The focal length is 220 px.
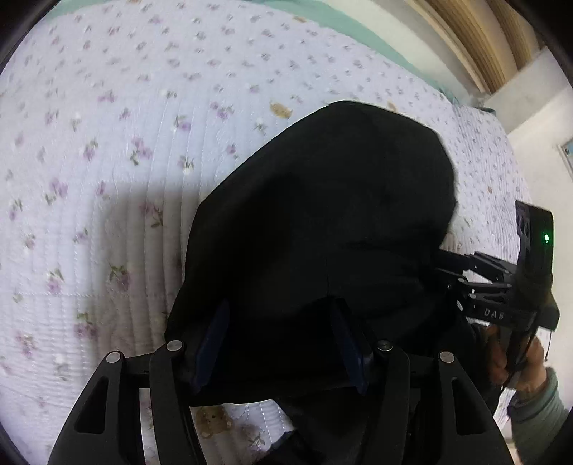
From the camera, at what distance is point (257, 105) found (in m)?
0.150

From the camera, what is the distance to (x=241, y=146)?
138 millimetres

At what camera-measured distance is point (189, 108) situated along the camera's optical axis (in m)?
0.126

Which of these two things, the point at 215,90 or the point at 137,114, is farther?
the point at 215,90

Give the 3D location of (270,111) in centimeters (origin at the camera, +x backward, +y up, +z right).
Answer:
(-15.4, 10.6, -1.0)

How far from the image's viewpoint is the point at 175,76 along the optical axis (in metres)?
0.126

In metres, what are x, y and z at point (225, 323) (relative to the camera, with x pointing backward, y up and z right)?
(-0.100, -0.037, -0.027)

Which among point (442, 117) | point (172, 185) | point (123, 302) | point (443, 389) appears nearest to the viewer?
point (443, 389)

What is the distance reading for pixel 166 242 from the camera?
0.352 feet

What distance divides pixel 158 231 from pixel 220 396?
9.0cm

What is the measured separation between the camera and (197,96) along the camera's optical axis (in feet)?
0.428

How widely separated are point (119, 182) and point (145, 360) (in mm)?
95

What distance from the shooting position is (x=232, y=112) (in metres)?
0.140

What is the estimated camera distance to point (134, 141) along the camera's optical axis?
0.105 m

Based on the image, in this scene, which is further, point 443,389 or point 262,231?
point 262,231

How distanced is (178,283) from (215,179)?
64 millimetres

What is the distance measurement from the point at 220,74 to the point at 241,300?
17.9 cm

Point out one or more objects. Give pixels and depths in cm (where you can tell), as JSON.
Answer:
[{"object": "lilac floral quilt", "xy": [107, 142], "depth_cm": 9.7}, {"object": "large black garment", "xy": [322, 222]}]
